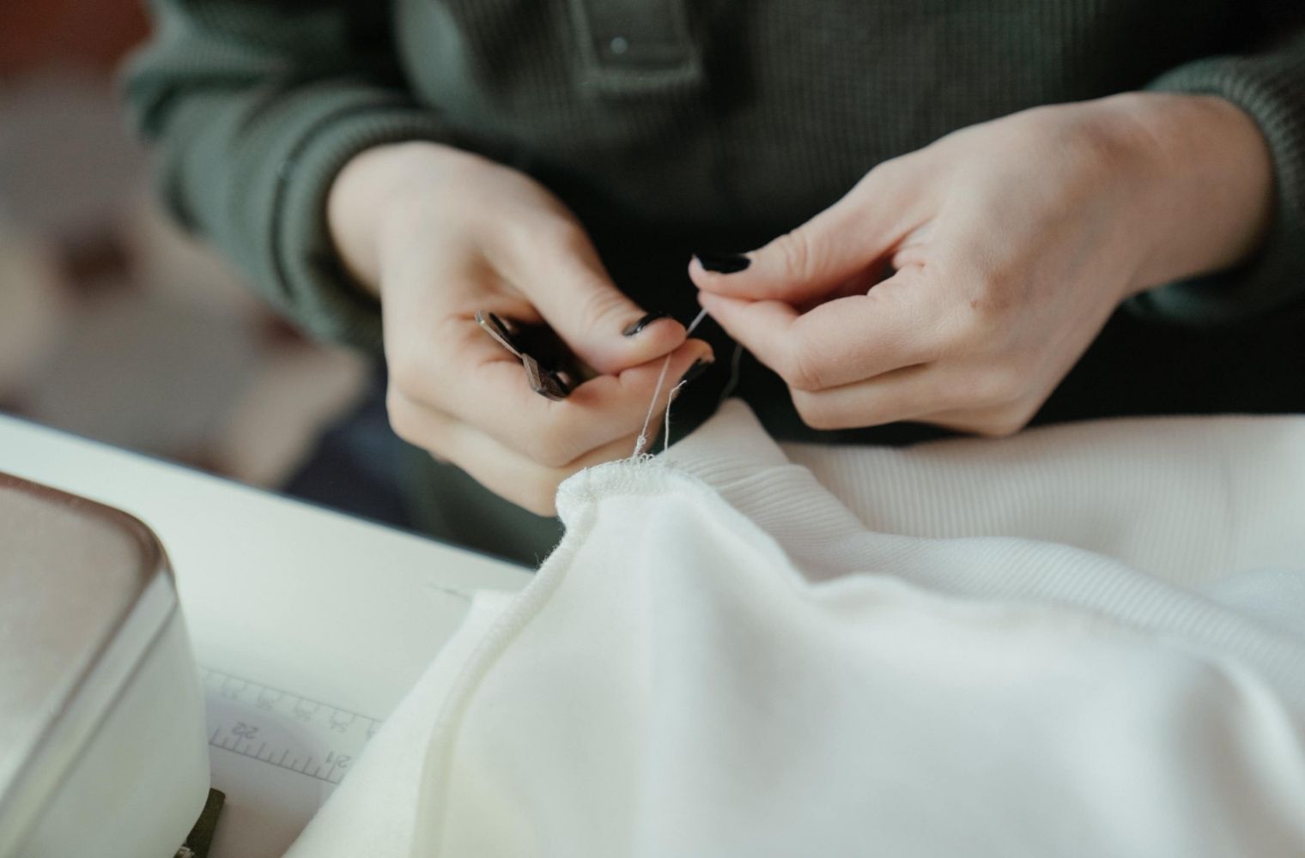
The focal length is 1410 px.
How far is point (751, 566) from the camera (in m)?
0.361
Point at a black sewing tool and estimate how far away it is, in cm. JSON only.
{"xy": [537, 355], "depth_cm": 43.7}
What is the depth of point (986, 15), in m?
0.465
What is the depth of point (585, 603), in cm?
37.2
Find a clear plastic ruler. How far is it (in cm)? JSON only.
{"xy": [283, 727], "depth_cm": 41.3}
